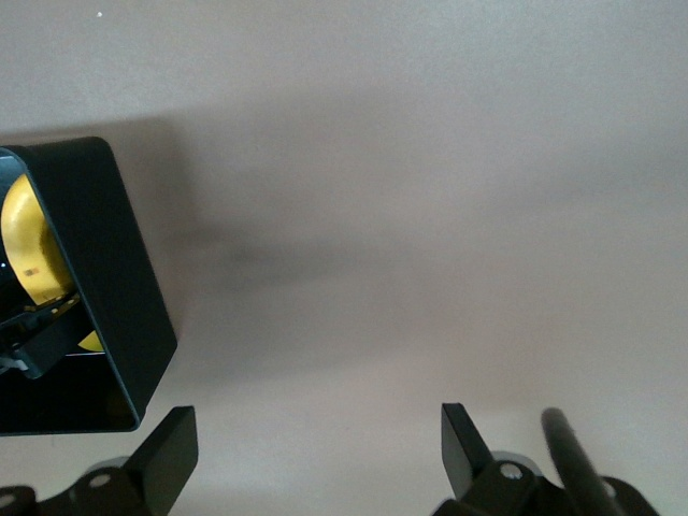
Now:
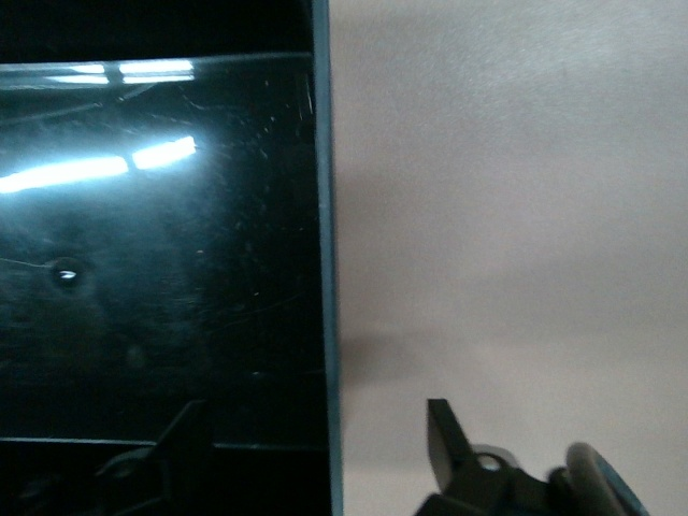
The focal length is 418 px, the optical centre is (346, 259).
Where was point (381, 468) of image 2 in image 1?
[204, 357]
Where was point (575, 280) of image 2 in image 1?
[284, 253]
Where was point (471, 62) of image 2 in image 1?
[202, 141]
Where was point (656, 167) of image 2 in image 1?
[311, 193]
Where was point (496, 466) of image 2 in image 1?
on the gripper
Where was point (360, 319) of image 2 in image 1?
[174, 276]
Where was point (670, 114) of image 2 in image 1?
[311, 166]
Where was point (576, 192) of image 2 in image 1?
[273, 207]
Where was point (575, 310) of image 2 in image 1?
[288, 269]
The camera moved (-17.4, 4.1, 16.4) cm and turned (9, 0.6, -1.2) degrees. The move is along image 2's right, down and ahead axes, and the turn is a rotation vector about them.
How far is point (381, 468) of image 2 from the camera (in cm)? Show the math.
In image 1: (204, 357)
Lens distortion: small
Corrected for the turn = (204, 357) rotated by (-9, -0.6, 1.2) degrees = (189, 427)
Parallax in x = 189 - 381 = -192 px
Pixels from centre = 189 - 346 = -157 px
Depth = (focal length * move right - pixels from centre * move ahead) / parallax = (418 * (-17.4) - (-157) * 16.4) / (-192) = (-7273.2 - (-2574.8)) / (-192) = -4698.4 / (-192) = 24.5 cm
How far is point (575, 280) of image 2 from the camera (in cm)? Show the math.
In image 1: (284, 253)
Lens distortion: small
Corrected for the turn = (284, 253) rotated by (-9, -0.6, 1.2) degrees = (278, 318)
Parallax in x = 278 - 575 = -297 px
Pixels from centre = 278 - 346 = -68 px
Depth = (focal length * move right - pixels from centre * move ahead) / parallax = (418 * (-17.4) - (-68) * 16.4) / (-297) = (-7273.2 - (-1115.2)) / (-297) = -6158 / (-297) = 20.7 cm
